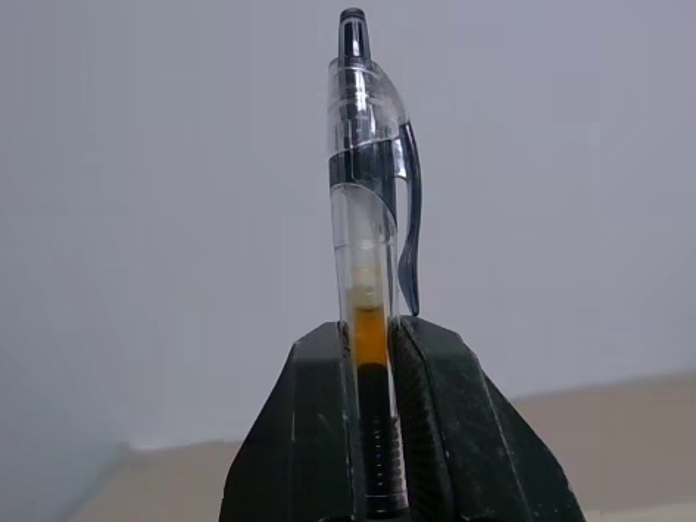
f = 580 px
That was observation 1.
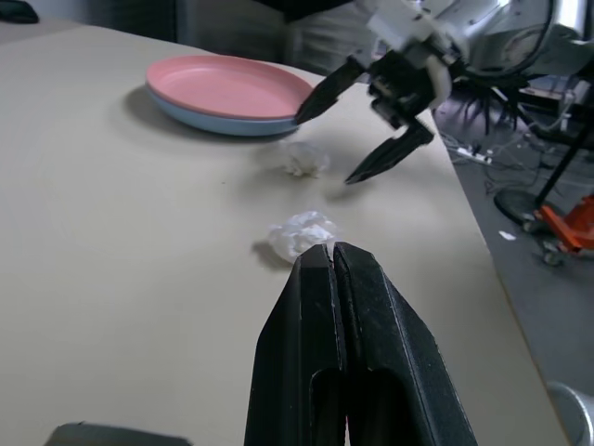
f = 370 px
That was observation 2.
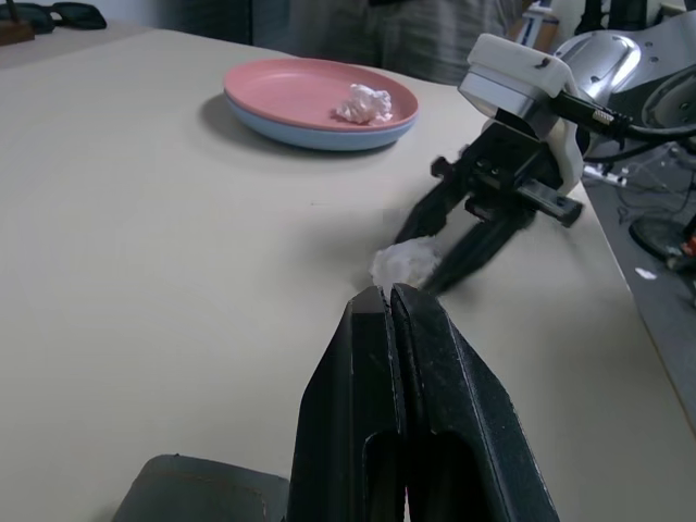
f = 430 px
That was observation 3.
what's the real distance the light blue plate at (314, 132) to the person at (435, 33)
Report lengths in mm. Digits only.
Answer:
584
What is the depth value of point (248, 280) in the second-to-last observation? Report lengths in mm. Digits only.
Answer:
223
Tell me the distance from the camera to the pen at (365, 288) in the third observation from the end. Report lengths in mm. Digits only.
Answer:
100
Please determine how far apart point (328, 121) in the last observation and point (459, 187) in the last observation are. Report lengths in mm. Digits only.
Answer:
202
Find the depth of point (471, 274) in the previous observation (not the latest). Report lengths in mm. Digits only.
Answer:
271
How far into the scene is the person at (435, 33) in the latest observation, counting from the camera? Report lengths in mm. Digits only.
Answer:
793
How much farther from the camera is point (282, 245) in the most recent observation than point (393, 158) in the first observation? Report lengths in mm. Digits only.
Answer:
158
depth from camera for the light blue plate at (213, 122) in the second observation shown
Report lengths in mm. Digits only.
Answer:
342
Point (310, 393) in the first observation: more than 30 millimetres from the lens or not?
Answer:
yes
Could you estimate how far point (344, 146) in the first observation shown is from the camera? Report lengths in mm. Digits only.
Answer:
105
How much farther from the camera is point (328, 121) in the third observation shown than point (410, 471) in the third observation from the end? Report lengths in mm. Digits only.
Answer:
343
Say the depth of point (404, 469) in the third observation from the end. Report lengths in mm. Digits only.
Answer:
86
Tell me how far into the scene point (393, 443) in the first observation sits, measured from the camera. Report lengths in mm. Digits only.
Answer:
88
